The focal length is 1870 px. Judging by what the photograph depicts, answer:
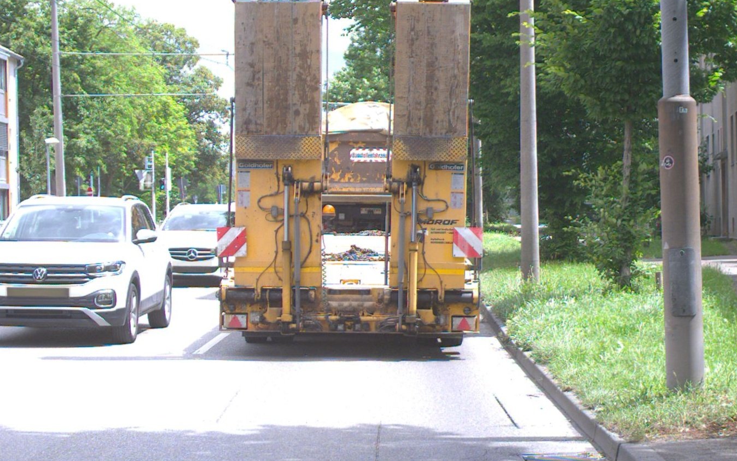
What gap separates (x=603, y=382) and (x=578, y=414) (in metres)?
0.32

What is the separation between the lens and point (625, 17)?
854 inches

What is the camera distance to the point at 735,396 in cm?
1210

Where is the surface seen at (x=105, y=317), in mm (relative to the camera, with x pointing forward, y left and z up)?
(19306, 2707, -886)

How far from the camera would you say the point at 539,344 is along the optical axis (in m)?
17.8

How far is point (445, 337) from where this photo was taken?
17.7 meters

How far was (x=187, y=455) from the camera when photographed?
11.3 metres

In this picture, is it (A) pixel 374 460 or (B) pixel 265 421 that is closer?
(A) pixel 374 460

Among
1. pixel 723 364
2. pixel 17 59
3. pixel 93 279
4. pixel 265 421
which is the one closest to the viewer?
pixel 265 421

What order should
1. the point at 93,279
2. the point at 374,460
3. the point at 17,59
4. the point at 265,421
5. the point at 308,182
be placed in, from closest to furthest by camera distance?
the point at 374,460 < the point at 265,421 < the point at 308,182 < the point at 93,279 < the point at 17,59

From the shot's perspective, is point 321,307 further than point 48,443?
Yes

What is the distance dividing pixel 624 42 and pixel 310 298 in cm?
624

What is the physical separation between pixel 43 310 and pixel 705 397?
9.40 meters

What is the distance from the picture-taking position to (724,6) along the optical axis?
24.3m

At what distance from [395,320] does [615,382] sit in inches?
178

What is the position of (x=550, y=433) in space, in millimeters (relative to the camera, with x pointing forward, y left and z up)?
(12540, -1214, -1349)

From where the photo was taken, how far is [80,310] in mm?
19271

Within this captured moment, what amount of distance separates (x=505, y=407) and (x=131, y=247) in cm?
689

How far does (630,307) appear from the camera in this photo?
64.7ft

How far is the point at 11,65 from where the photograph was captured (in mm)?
75495

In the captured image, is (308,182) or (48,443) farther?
(308,182)

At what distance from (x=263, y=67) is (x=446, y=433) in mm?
5896

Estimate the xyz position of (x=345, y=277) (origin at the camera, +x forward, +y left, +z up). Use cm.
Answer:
(1827, 22, -45)
